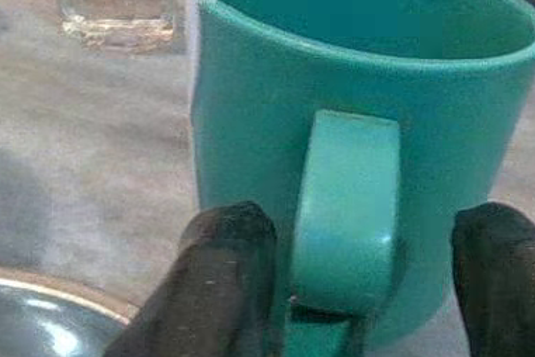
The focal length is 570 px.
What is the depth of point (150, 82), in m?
0.274
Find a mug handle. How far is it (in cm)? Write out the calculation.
Location: (347, 212)
Opposite edges: (291, 255), (394, 266)
Size in the image = sqrt((394 - 291)^2 + (266 - 255)^2) = 104 px
Real size: about 1.5 cm
Distance from the camera = focal length * real size / size in the image = 570 * 1.5 / 104 = 8.2 cm
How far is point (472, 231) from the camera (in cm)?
10.0
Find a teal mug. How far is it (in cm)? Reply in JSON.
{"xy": [362, 79], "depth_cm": 9.7}
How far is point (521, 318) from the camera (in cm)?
7.0
